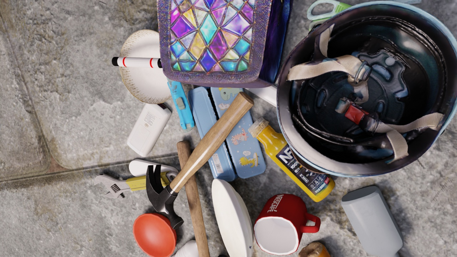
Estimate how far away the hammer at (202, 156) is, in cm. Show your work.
Opposite edges: (248, 95), (170, 225)
Actual span across the line of sight ≈ 30.0 cm
Span in the image = √((248 − 170)² + (225 − 95)²) = 152 px
Focal length ≈ 330 px
Depth = focal length × actual span / span in the image = 330 × 30.0 / 152 = 65.1 cm
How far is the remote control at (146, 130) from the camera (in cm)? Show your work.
Opposite edges: (162, 103), (135, 152)
Actual span across the line of sight ≈ 12.6 cm
Span in the image = √((162 − 135)² + (152 − 103)²) = 56 px
Depth = focal length × actual span / span in the image = 330 × 12.6 / 56 = 74.2 cm
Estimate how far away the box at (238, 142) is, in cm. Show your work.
Opposite edges: (212, 88), (242, 178)
Actual span across the line of sight ≈ 19.3 cm
Span in the image = √((242 − 212)² + (178 − 88)²) = 95 px
Depth = focal length × actual span / span in the image = 330 × 19.3 / 95 = 67.0 cm
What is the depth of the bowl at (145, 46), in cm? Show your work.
Opposite edges: (139, 30), (153, 104)
Actual span across the line of sight ≈ 15.5 cm
Span in the image = √((153 − 139)² + (104 − 30)²) = 75 px
Depth = focal length × actual span / span in the image = 330 × 15.5 / 75 = 68.2 cm
